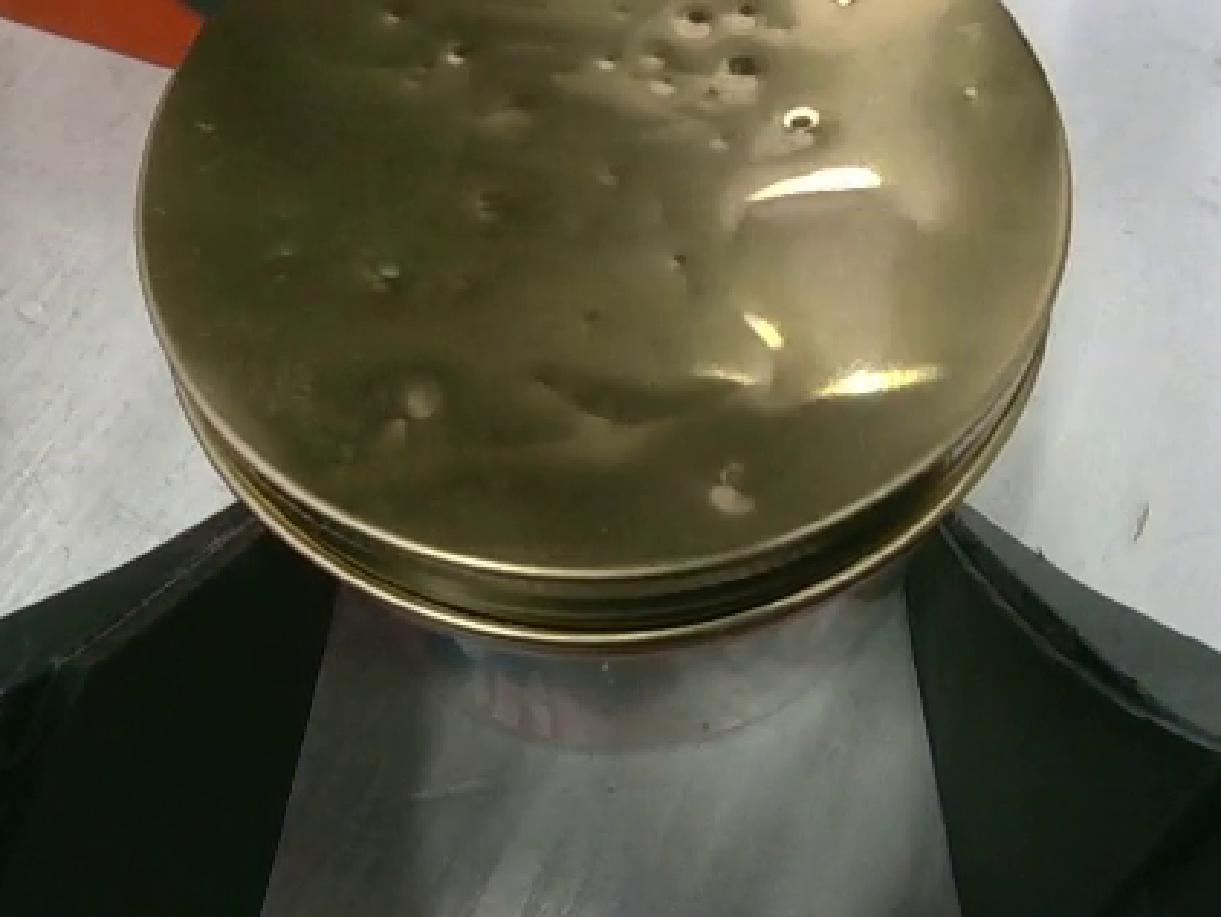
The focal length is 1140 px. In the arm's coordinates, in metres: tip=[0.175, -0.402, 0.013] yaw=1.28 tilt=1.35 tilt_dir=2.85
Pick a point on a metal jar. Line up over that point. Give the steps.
Metal jar: pixel (606, 313)
Going straight down, the gripper lands at: (618, 514)
Error right in the picture: about 0.002 m
Error up in the picture: about -0.006 m (as if seen from straight overhead; perspective puts the point's pixel above the landing spot)
Picture right, in the arm's axes = (cos(yaw), sin(yaw)) = (cos(1.28), sin(1.28)) = (0.287, 0.958)
Picture up, in the arm's axes = (-sin(yaw), cos(yaw)) = (-0.958, 0.287)
Move = error right * picture right + error up * picture up = 0.002 * (0.287, 0.958) + (-0.006) * (-0.958, 0.287) = (0.006, 0.000) m
Target = tip + move = (0.175, -0.402) + (0.006, 0.000) = (0.181, -0.402) m
Distance to move = sqrt(0.006^2 + 0.000^2) = 0.006 m
Lined up already (within 0.02 m)? 0.006 < 0.02, so yes
